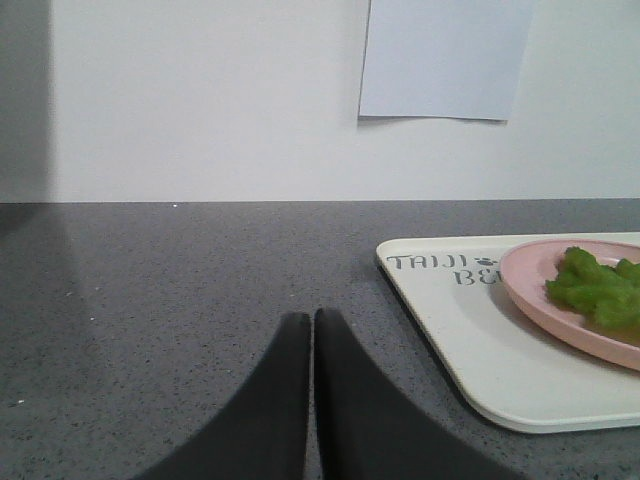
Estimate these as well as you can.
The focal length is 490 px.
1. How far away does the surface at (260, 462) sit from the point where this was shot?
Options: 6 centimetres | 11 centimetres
6 centimetres
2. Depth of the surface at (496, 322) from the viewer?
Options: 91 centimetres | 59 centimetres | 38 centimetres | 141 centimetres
38 centimetres
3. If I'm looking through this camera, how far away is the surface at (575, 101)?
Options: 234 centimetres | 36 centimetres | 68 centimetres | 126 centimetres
68 centimetres
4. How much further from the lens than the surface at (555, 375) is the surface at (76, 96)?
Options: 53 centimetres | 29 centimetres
29 centimetres
